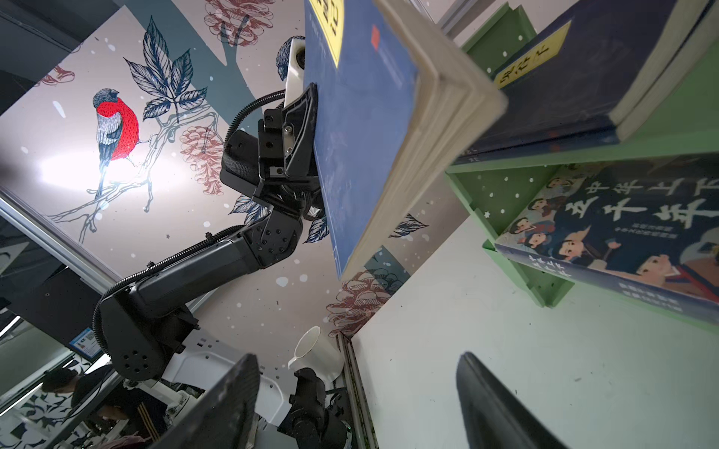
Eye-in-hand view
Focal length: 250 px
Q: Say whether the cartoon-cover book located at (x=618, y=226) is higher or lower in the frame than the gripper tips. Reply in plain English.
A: The cartoon-cover book located at (x=618, y=226) is higher in the frame.
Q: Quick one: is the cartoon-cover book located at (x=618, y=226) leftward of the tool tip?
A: no
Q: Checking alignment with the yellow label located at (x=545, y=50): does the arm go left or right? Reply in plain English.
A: Relative to the gripper, the yellow label located at (x=545, y=50) is on the right.
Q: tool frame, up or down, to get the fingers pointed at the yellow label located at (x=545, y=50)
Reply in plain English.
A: In gripper coordinates, the vertical direction toward the yellow label located at (x=545, y=50) is up.
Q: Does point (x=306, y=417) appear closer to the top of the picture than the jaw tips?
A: No.
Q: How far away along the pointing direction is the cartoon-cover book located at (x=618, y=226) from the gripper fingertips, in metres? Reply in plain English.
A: The fingertips would draw even with the cartoon-cover book located at (x=618, y=226) after a forward move of 0.144 metres.
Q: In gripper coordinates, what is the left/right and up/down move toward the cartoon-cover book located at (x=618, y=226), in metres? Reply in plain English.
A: To line the gripper up with the cartoon-cover book located at (x=618, y=226) in its own frame, it should move 0.246 metres right and 0.024 metres down.
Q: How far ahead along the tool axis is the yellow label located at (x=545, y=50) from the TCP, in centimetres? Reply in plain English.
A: For the fingertips to be even with the yellow label located at (x=545, y=50), the arm must advance 20.4 centimetres.
